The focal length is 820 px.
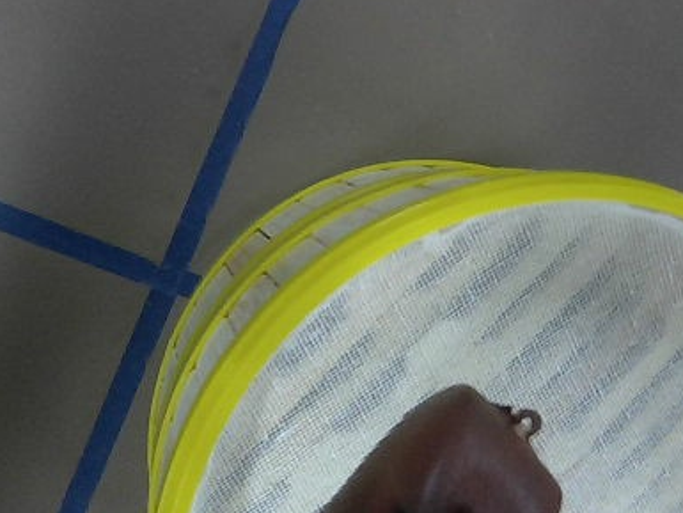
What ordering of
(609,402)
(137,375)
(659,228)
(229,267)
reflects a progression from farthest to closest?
1. (137,375)
2. (229,267)
3. (609,402)
4. (659,228)

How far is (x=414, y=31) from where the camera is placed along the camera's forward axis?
328 millimetres

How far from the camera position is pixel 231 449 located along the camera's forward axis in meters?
0.239

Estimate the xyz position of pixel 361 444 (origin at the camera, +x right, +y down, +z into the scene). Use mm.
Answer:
(6, 59, 255)

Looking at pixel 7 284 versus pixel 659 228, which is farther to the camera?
pixel 7 284

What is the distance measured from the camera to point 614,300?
0.866 feet

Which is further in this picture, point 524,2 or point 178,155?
point 524,2

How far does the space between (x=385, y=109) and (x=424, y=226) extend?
0.125 meters

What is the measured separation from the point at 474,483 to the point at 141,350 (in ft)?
0.644

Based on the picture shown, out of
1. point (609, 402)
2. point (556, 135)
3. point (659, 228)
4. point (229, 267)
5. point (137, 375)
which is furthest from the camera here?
point (556, 135)

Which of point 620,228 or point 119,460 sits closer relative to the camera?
point 620,228

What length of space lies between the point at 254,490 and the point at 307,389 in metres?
0.035

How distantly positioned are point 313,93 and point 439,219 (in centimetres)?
12.5

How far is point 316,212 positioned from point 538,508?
141mm

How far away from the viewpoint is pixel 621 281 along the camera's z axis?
26.1 cm

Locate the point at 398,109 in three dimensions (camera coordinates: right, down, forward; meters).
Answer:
(0.023, -0.059, 0.331)

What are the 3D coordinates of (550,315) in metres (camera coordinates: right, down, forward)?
(0.067, 0.019, 0.261)

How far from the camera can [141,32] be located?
12.07 inches

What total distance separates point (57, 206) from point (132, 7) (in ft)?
0.256

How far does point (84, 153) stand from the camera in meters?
0.307

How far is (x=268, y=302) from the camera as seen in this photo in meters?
0.216

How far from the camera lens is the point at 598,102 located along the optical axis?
349mm

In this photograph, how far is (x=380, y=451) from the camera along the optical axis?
0.545 ft
